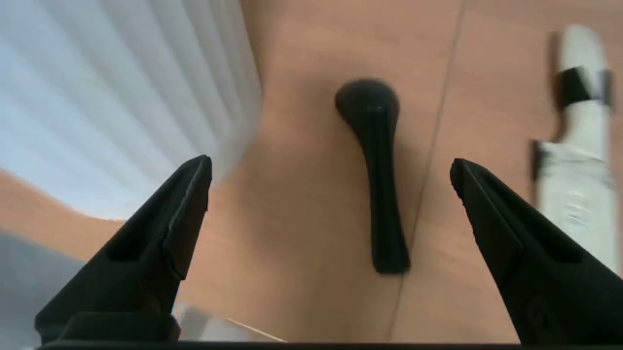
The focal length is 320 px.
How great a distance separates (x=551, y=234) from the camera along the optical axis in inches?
3.19

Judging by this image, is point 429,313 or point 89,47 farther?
point 429,313

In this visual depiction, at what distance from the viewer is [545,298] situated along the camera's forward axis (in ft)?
0.242

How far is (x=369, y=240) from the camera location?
0.220 metres

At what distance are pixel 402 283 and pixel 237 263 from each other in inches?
4.33

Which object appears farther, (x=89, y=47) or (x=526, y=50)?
(x=526, y=50)

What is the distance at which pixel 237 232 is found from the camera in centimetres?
22.0

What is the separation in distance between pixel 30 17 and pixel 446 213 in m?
0.240

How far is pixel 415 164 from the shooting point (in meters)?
0.250

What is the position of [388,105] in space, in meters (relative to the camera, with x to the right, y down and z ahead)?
(0.061, -0.053, 0.244)

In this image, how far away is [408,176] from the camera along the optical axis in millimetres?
245

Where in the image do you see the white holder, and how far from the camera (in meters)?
(116, 87), 0.116 meters

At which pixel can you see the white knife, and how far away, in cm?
(574, 166), 23.7 cm

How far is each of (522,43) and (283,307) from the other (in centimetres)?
34.8

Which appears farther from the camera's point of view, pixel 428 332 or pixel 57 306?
pixel 428 332

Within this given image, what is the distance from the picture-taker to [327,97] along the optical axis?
26.7cm

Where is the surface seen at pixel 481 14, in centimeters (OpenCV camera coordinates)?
(19.0, -17.7, 34.8)

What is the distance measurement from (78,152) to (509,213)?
6.55 inches

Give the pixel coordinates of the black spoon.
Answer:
[378,185]

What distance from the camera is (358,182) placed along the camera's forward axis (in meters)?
0.239
